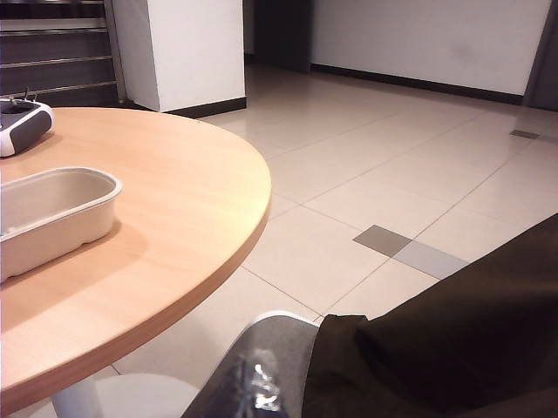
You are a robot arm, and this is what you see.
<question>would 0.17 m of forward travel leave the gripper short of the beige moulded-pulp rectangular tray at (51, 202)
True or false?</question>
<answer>True.</answer>
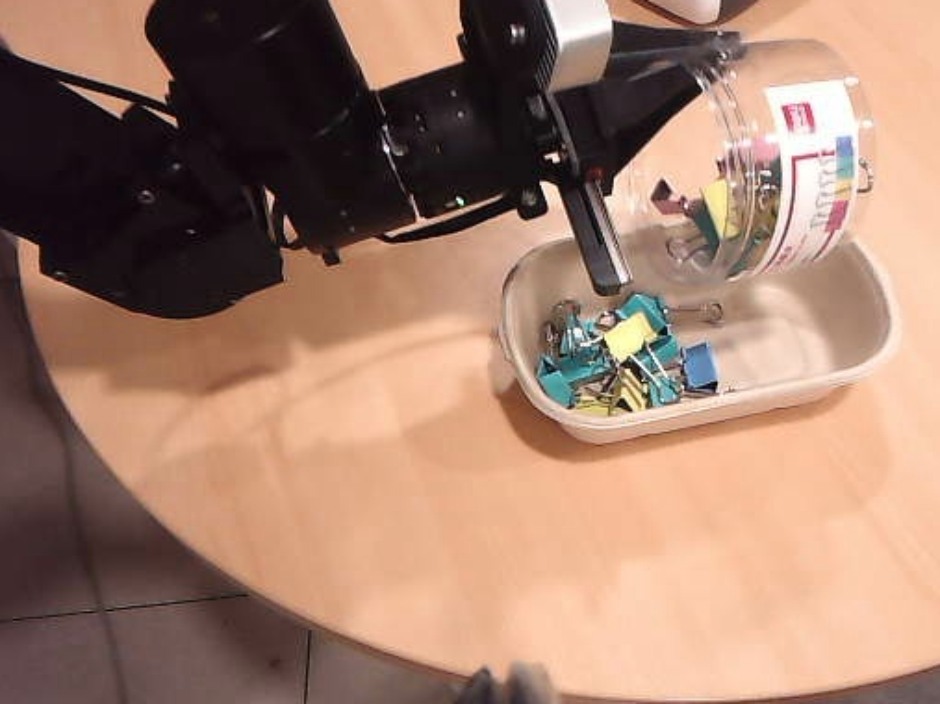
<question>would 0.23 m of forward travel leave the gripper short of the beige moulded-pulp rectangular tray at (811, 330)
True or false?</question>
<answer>True.</answer>
